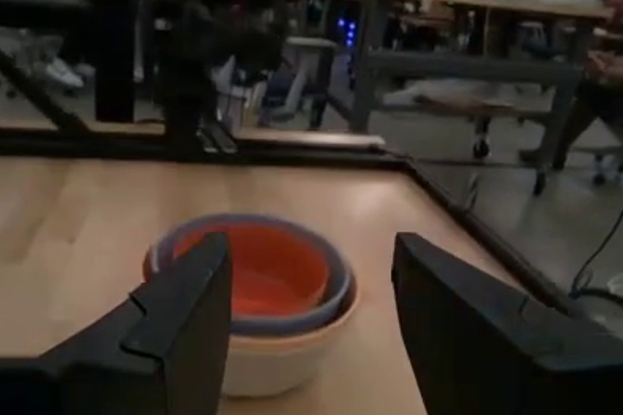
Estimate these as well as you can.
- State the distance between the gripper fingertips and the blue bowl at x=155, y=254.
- 29.1 cm in a straight line.
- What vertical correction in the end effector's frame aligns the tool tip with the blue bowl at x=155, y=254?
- Go 14.2 cm down.
